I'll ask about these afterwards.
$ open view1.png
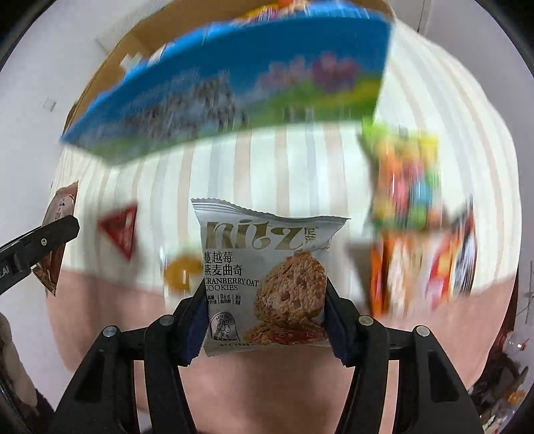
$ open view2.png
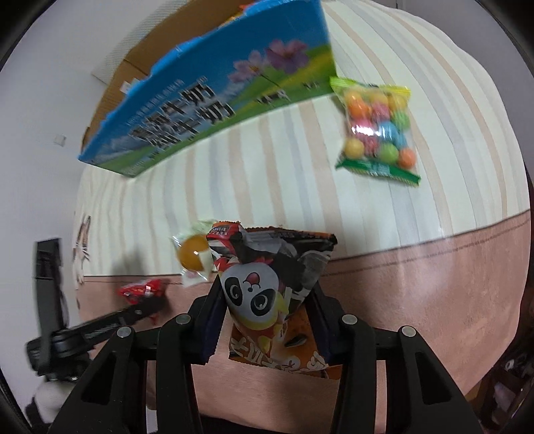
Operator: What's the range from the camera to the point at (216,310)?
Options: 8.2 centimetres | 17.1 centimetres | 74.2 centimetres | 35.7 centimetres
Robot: 8.2 centimetres
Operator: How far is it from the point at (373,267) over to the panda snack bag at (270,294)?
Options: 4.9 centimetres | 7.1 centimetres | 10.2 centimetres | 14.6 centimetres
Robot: 10.2 centimetres
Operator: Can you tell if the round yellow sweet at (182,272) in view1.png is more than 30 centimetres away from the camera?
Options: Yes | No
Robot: No
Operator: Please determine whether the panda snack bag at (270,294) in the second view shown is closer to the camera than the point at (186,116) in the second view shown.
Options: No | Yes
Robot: Yes
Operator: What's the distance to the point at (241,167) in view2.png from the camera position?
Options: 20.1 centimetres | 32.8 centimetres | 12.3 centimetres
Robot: 20.1 centimetres
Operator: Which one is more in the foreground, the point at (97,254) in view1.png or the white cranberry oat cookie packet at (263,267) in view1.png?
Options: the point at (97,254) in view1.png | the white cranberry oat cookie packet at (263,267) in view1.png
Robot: the white cranberry oat cookie packet at (263,267) in view1.png
